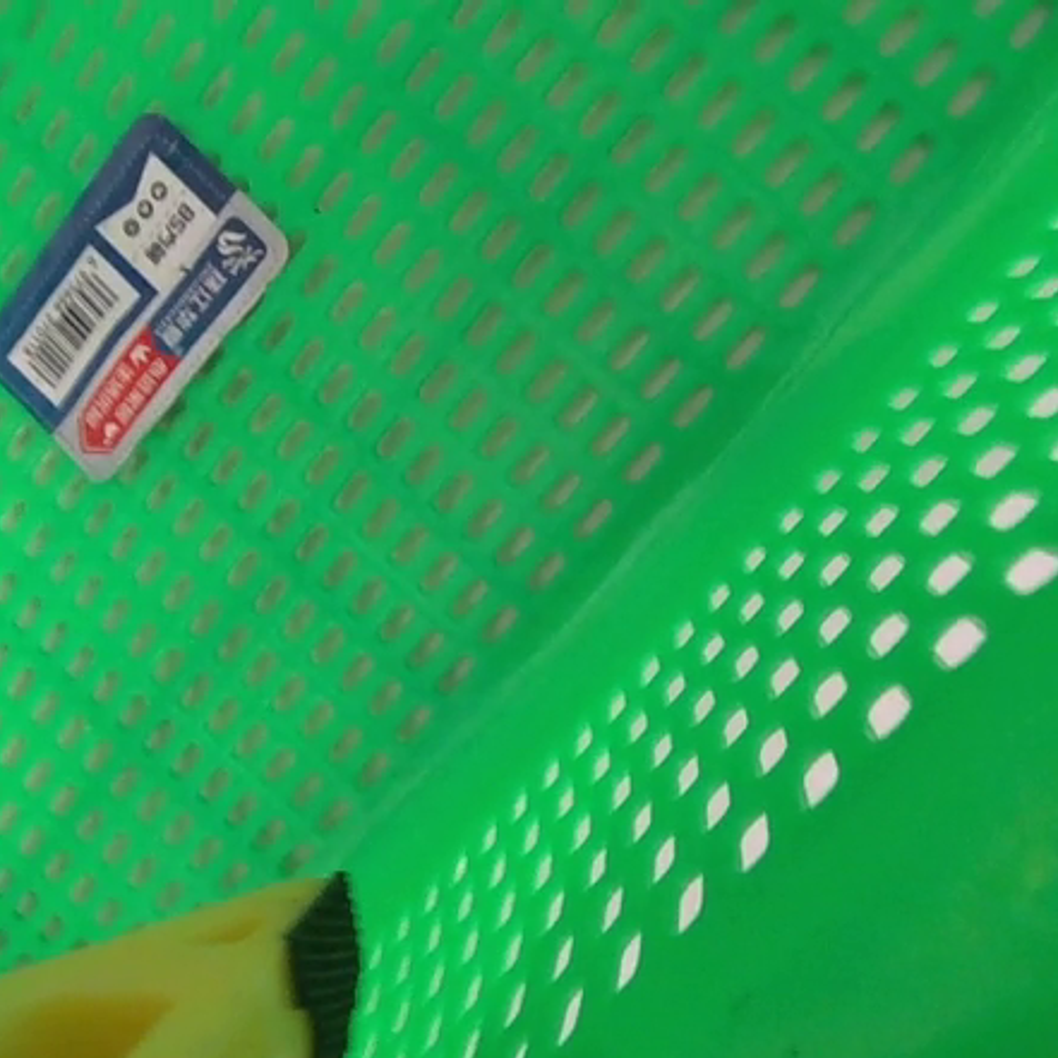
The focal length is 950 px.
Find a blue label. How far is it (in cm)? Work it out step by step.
Pixel: (133, 293)
Edge pixels: (55, 236), (206, 363)
Span in the image = sqrt((206 - 55)**2 + (363 - 236)**2) = 197 px
Real span ~ 3.7 cm
Depth = focal length * real span / span in the image = 950 * 3.7 / 197 = 17.8 cm
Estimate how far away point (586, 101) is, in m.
0.150
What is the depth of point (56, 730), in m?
0.186
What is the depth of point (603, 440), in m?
0.157
